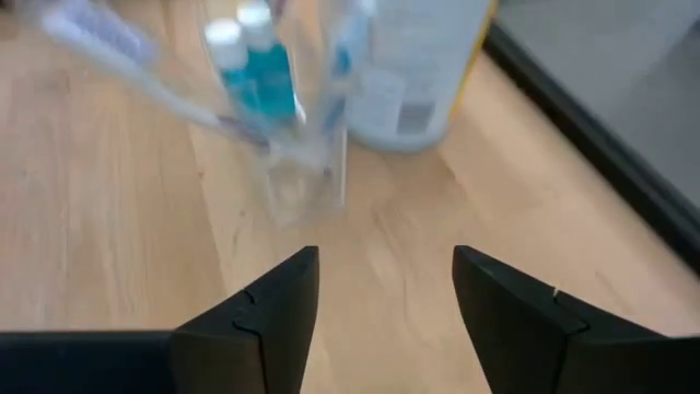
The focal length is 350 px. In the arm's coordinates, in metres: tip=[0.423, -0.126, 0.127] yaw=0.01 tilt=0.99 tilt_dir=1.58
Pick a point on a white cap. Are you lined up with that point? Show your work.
White cap: pixel (226, 48)
Spot straight below the gripper: (368, 353)
Gap right in the image ≈ -0.088 m
Gap up in the image ≈ 0.150 m
Image right, in the arm's axes = (cos(yaw), sin(yaw)) = (cos(0.01), sin(0.01)) = (1.000, 0.010)
Image up, in the arm's axes = (-sin(yaw), cos(yaw)) = (-0.010, 1.000)
Move = gap right × image right + gap up × image up = -0.088 × (1.000, 0.010) + 0.150 × (-0.010, 1.000) = (-0.089, 0.149) m
Target = tip + move = (0.423, -0.126) + (-0.089, 0.149) = (0.334, 0.023) m
Distance to move = √((-0.089)² + 0.149²) = 0.174 m
Lined up (within 0.02 m)? 0.174 ≥ 0.02, so no
